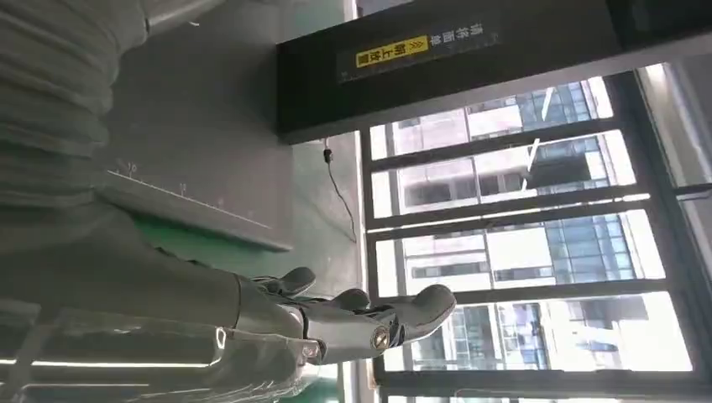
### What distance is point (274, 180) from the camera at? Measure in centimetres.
The camera is 46.4 cm from point (274, 180).

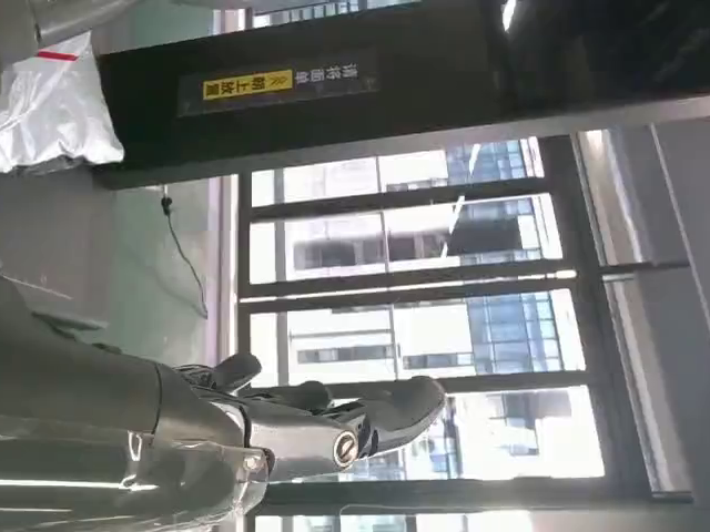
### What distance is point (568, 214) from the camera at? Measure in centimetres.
The camera is 298.3 cm from point (568, 214).

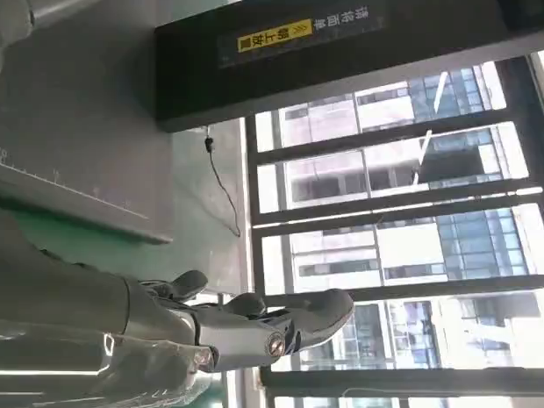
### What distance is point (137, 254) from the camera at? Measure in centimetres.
The camera is 44.2 cm from point (137, 254).

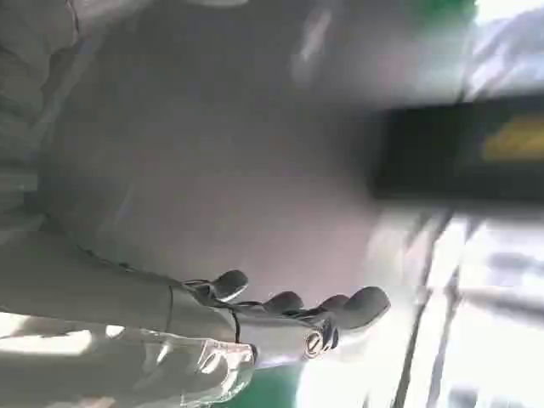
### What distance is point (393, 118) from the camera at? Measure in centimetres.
The camera is 35.7 cm from point (393, 118).

